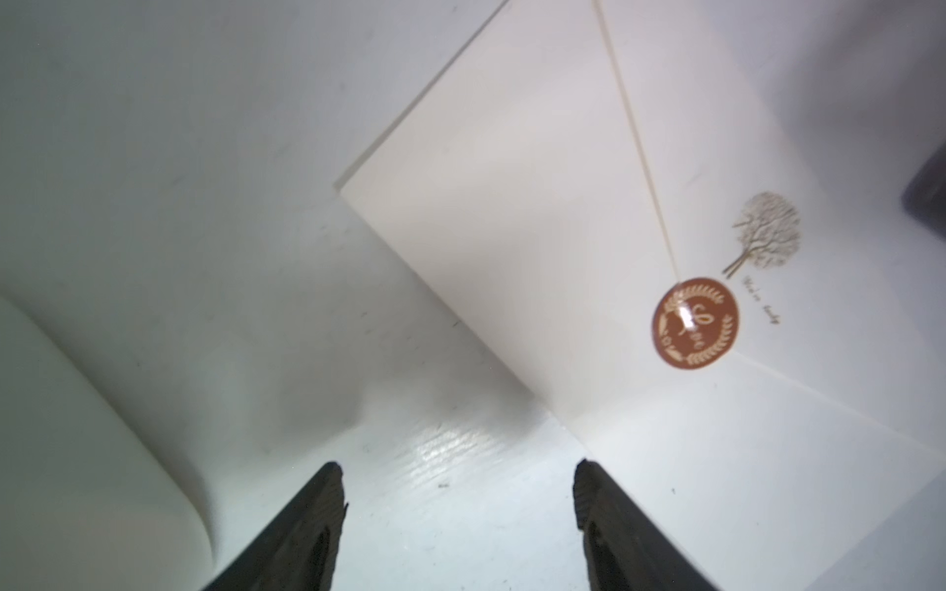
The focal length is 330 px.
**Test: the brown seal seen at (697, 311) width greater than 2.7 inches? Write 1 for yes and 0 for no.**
0

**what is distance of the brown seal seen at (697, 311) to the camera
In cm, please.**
The brown seal seen at (697, 311) sits about 10.7 centimetres away.

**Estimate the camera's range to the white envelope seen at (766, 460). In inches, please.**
Depth: 4.6 inches.

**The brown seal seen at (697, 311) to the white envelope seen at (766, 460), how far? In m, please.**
Estimated: 0.061 metres.

